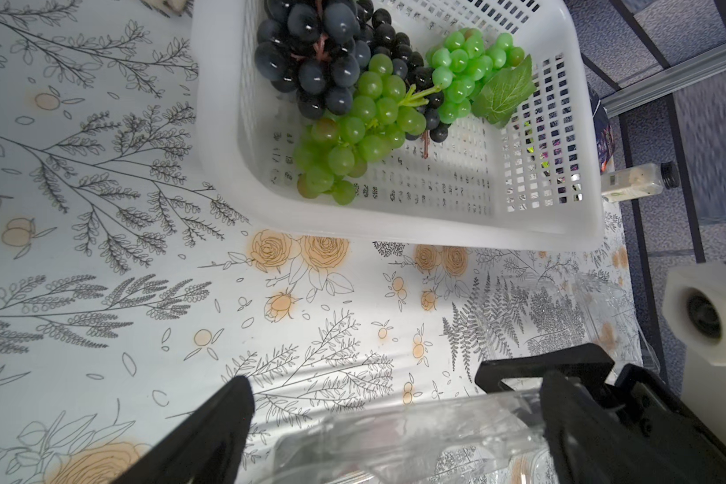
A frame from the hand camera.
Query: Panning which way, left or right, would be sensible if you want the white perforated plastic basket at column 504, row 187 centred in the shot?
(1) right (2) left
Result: 1
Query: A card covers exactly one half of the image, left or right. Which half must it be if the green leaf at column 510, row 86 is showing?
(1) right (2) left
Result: 2
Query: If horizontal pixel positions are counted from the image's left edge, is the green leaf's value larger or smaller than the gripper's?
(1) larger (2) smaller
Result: 1
